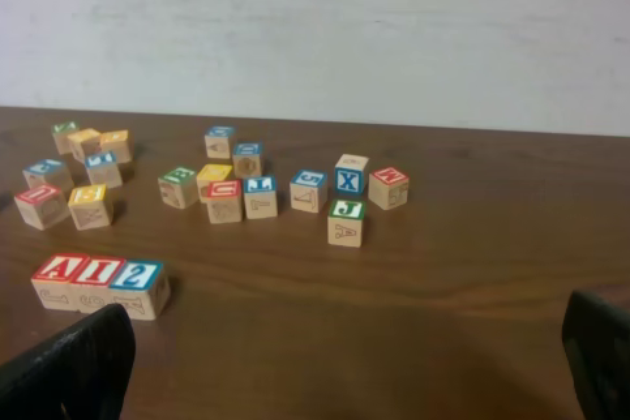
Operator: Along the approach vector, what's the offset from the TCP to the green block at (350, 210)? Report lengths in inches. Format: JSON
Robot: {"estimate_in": 10.3}
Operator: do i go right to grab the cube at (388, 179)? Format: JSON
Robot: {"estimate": true}
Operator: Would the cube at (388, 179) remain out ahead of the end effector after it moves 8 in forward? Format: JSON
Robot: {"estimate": true}
